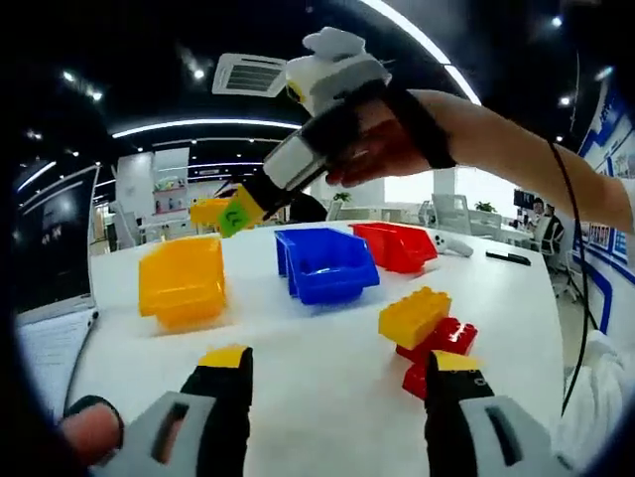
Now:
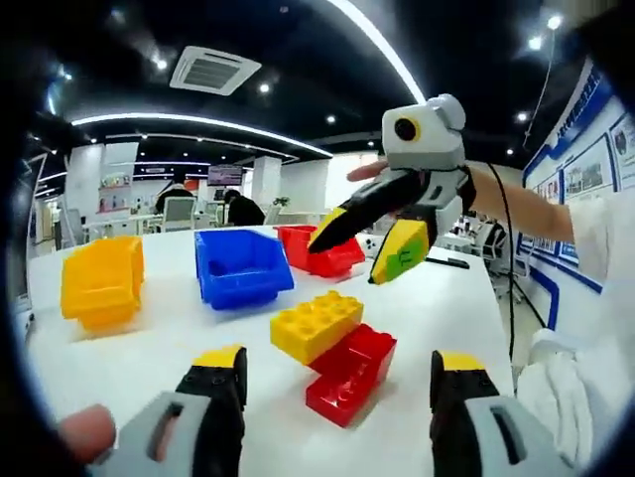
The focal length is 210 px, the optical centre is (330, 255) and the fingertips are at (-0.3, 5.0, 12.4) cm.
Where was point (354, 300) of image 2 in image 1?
[444, 295]
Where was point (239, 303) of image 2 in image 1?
[329, 299]
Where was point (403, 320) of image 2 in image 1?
[475, 315]
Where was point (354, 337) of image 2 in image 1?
[443, 328]
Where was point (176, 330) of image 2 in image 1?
[265, 324]
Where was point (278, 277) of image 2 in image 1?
[364, 274]
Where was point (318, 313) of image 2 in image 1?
[418, 306]
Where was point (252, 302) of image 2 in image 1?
[341, 298]
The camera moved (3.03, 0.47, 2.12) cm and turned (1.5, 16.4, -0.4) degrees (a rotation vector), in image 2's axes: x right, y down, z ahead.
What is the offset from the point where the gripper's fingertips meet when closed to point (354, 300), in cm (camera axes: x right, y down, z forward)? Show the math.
Match in image 1: (444, 295)
Lens distortion: too large to triangulate
Depth by eye ≈ 15.3 cm
Right of the camera = (x − centre x) × depth ÷ focal length = (354 − 330) × 15.3 ÷ 210 = 1.7 cm
Down from the camera = (y − centre y) × depth ÷ focal length = (300 − 255) × 15.3 ÷ 210 = 3.3 cm
From the fingertips = (right, down, depth) − fingertips = (1.7, 3.3, 15.3) − (-0.3, 5.0, 12.4) = (2.0, -1.7, 2.9) cm
Between the fingers? no
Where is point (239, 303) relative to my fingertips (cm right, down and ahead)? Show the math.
Match in image 1: (329, 299)
Lens distortion: too large to triangulate
Depth by eye ≈ 22.7 cm
Right of the camera ≈ -10.8 cm
Down from the camera ≈ 5.7 cm
From the fingertips = (right, down, depth) − fingertips = (-10.8, 5.7, 22.7) − (-0.3, 5.0, 12.4) = (-10.5, 0.7, 10.3) cm
Between the fingers? no
